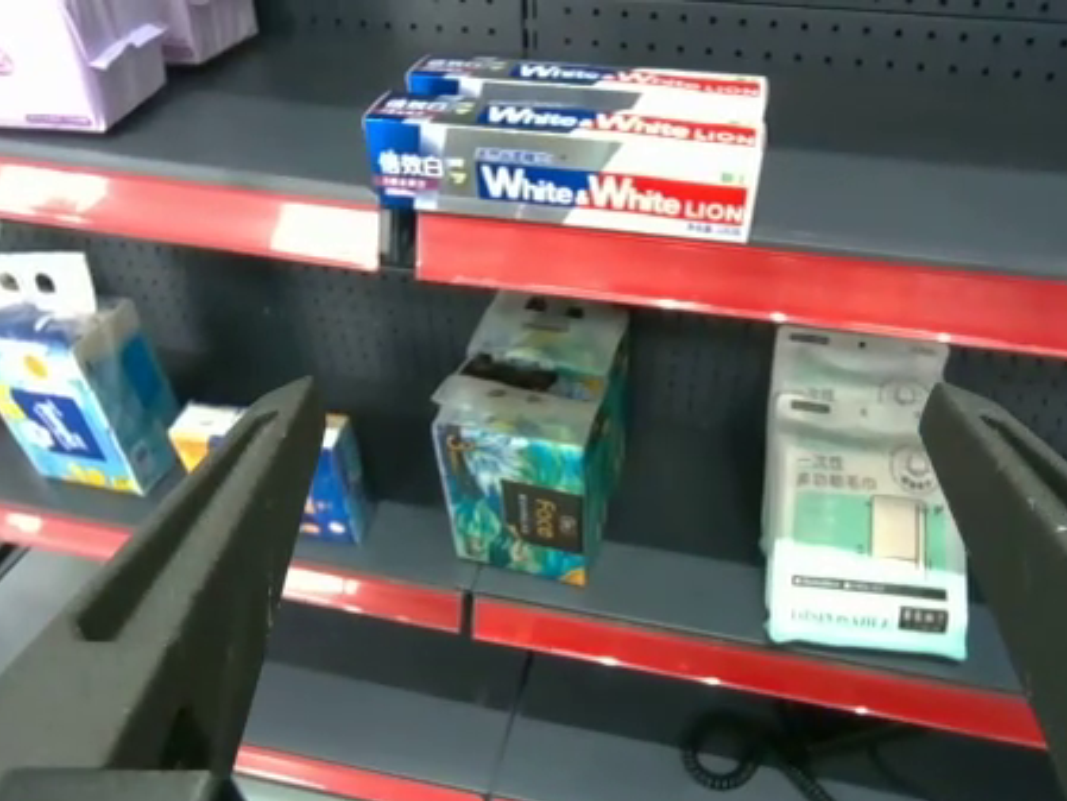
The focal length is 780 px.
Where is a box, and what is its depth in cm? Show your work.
Position in the image: (65, 367)
Endpoints: (31, 304), (146, 490)
Apparent size = √((146 − 31)² + (490 − 304)²) = 219 px
Physical size ≈ 20.2 cm
Distance from the camera = focal length × physical size ÷ apparent size = 780 × 20.2 ÷ 219 = 71.9 cm
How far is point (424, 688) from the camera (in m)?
1.027
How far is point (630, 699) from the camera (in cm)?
102.8
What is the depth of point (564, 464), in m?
0.629
